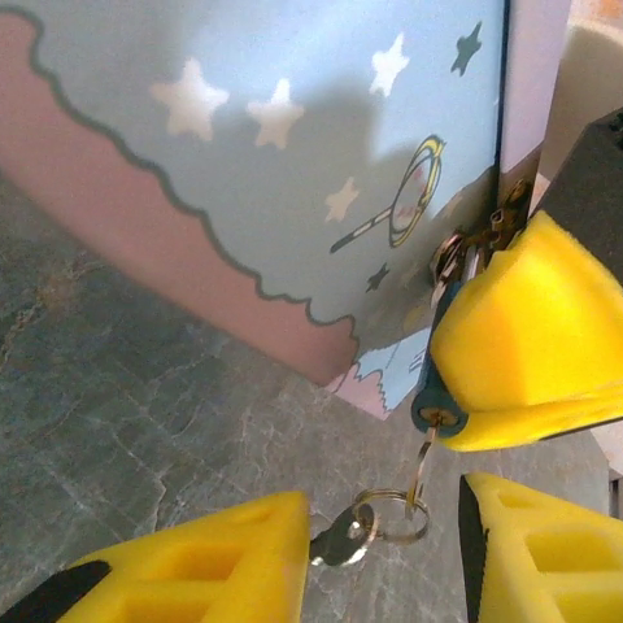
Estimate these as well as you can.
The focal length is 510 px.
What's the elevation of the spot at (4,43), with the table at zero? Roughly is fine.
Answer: 13 centimeters.
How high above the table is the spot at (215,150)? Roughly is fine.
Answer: 12 centimeters.
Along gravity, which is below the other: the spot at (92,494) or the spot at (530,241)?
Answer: The spot at (92,494).
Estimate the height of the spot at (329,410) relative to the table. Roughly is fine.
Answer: 0 centimeters.
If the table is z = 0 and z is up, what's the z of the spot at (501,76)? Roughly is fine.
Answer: 15 centimeters.
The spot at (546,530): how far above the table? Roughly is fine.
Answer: 13 centimeters.
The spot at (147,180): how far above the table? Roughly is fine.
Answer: 12 centimeters.
